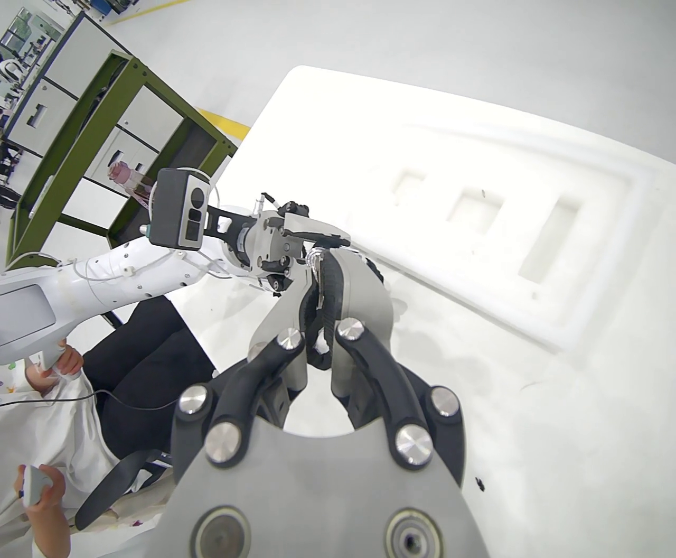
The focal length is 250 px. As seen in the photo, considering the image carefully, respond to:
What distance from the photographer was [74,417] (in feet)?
1.73

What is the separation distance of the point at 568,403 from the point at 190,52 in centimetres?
360.2

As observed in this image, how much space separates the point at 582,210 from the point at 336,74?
47.0 cm

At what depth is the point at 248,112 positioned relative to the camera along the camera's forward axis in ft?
5.53

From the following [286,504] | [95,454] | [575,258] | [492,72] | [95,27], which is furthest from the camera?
[95,27]

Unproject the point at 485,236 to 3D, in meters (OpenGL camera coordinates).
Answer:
(0.184, 0.039, -0.279)

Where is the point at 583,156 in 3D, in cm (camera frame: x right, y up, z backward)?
(29.1, 12.8, -25.2)

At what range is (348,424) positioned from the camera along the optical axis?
1.103ft

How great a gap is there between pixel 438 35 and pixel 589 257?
150.0 centimetres

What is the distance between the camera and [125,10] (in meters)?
4.33

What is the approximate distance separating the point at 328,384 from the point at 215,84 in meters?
2.53

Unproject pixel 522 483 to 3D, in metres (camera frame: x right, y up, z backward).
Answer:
(0.209, -0.223, -0.239)

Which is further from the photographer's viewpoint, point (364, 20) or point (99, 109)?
point (364, 20)

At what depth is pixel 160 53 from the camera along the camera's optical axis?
2848 millimetres

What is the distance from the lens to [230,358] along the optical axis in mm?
451

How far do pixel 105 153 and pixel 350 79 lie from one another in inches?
66.48

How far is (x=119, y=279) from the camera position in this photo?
33.4cm

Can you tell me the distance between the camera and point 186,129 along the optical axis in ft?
3.53

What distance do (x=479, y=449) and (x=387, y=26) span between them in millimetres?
1889

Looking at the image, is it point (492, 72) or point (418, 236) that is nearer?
point (418, 236)

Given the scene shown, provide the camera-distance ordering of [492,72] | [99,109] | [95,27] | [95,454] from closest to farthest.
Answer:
[95,454], [99,109], [492,72], [95,27]

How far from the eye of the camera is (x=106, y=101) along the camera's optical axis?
62.3 centimetres

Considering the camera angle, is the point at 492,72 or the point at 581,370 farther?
the point at 492,72
